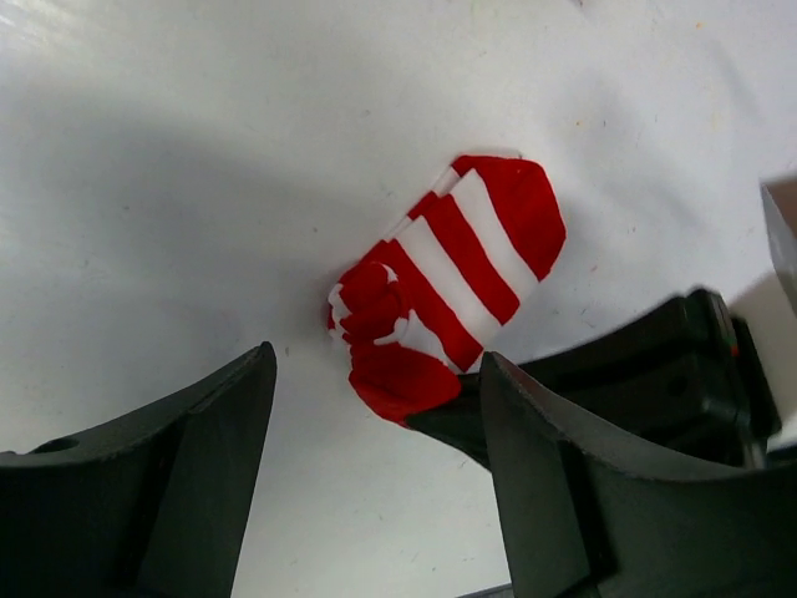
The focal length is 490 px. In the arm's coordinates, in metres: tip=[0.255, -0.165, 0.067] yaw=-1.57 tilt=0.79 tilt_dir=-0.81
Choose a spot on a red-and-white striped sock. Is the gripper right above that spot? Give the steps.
Red-and-white striped sock: at (430, 295)
Going straight down, the gripper lands at: (295, 302)
Gap right in the image: about 0.064 m
Gap up in the image: about -0.009 m
Image right, in the arm's axes = (cos(yaw), sin(yaw)) = (cos(-1.57), sin(-1.57)) = (0.001, -1.000)
Image up, in the arm's axes = (-sin(yaw), cos(yaw)) = (1.000, 0.001)
Move = gap right * image right + gap up * image up = 0.064 * (0.001, -1.000) + (-0.009) * (1.000, 0.001) = (-0.009, -0.064) m
New position = tip + move = (0.255, -0.165) + (-0.009, -0.064) = (0.246, -0.229) m
Length of the move = sqrt((-0.009)^2 + (-0.064)^2) = 0.065 m
Lined up (within 0.02 m)? 0.065 >= 0.02, so no
